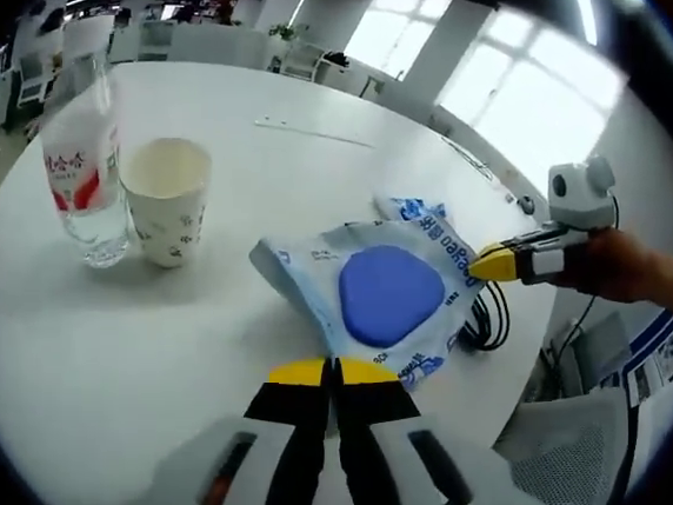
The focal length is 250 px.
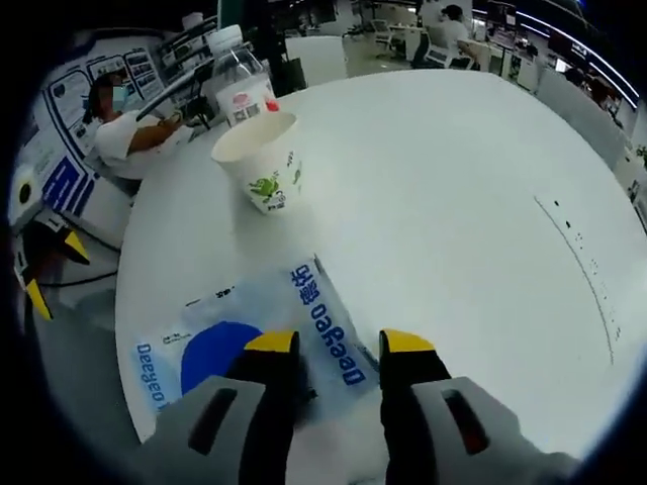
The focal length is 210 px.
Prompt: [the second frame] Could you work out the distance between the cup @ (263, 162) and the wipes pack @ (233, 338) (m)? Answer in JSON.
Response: {"value_m": 0.129}

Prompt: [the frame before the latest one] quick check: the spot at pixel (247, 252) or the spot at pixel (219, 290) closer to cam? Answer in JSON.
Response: {"value": "spot at pixel (219, 290)"}

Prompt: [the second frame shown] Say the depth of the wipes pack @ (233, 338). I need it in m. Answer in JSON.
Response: {"value_m": 0.131}

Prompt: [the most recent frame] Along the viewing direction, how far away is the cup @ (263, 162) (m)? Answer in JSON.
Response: {"value_m": 0.138}

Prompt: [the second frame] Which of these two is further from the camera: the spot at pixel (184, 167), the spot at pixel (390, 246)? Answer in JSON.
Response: {"value": "spot at pixel (184, 167)"}

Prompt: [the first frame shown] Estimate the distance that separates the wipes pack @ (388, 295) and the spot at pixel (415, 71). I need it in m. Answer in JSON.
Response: {"value_m": 3.421}

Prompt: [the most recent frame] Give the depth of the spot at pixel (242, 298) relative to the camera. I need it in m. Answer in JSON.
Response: {"value_m": 0.144}

